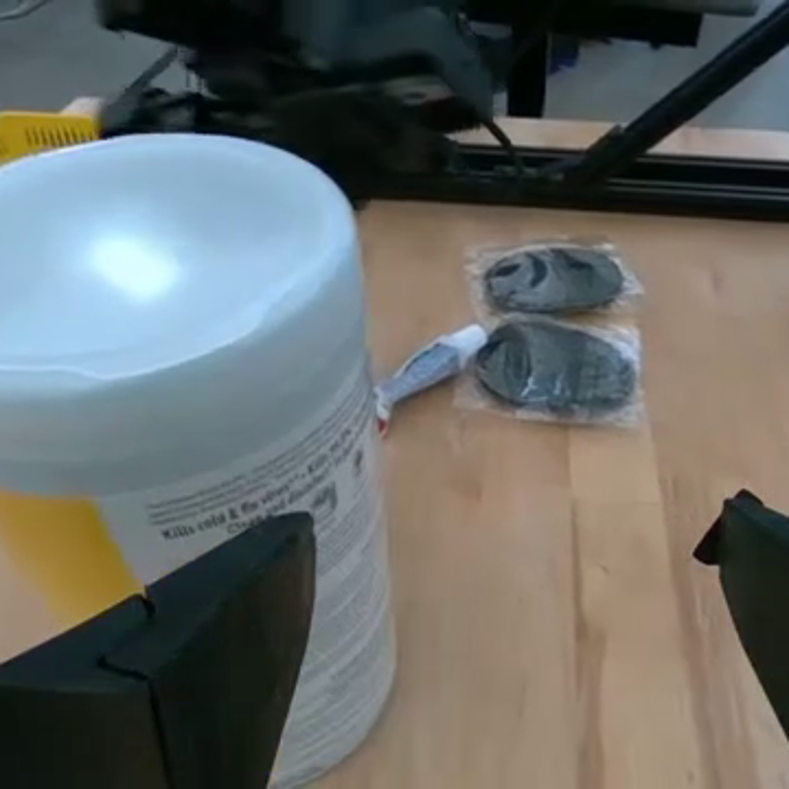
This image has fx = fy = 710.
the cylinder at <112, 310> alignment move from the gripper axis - 7.7 centimetres to the left; 2.4 centimetres up.
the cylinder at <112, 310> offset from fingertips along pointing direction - 4.2 centimetres.
